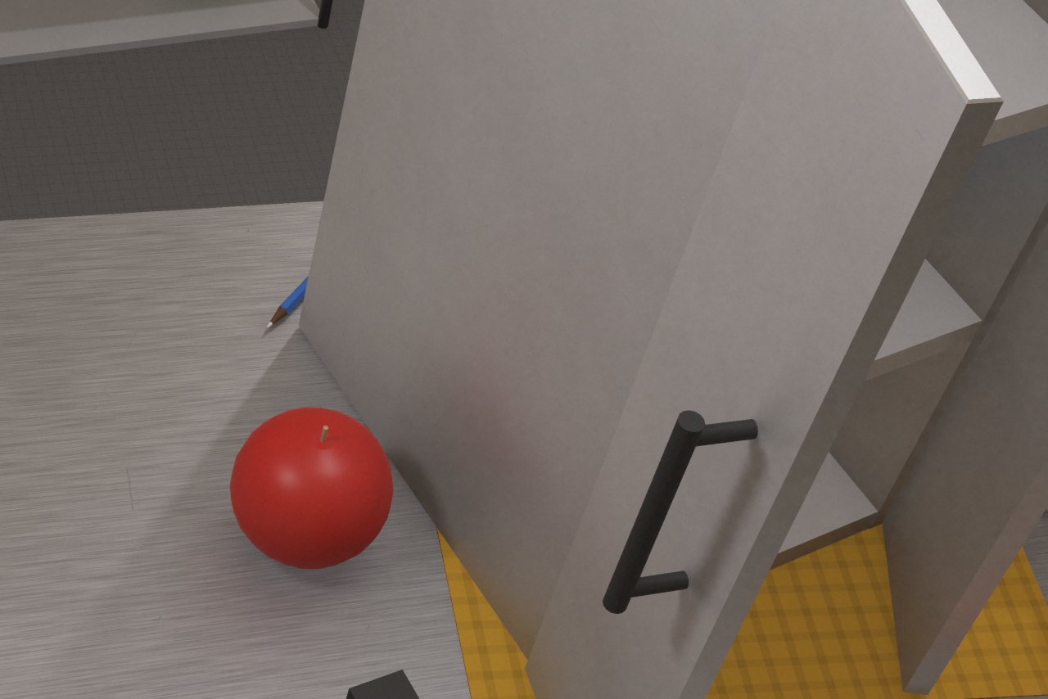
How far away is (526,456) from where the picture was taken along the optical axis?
1.056 metres

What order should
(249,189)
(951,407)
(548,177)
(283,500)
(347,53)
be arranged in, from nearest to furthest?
(548,177)
(283,500)
(951,407)
(249,189)
(347,53)

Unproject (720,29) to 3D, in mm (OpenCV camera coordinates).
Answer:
(76, -124, 835)

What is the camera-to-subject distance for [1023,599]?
1.217 m

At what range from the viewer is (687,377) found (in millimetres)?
895

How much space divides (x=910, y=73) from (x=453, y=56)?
13.36 inches

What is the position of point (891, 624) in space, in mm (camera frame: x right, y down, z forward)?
(203, 152, 1184)

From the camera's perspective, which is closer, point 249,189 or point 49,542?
point 49,542

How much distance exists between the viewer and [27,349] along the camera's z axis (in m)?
1.185

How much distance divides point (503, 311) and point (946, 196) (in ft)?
1.158

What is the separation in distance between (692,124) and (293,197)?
5.419 ft

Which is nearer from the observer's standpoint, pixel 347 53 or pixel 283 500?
pixel 283 500

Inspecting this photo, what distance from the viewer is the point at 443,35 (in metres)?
1.011

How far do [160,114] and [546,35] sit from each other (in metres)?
1.655

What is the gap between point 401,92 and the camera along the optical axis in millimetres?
1060

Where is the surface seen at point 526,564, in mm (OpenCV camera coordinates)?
(1, 109, 1087)

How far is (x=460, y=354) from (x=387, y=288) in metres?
0.071

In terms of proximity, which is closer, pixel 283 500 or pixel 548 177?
pixel 548 177

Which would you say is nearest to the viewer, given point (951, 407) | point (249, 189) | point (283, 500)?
point (283, 500)

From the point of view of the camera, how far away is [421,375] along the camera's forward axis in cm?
112.7

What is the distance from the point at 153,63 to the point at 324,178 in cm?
26.6

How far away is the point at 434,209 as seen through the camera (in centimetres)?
106.5

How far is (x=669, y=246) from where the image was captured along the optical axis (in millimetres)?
904
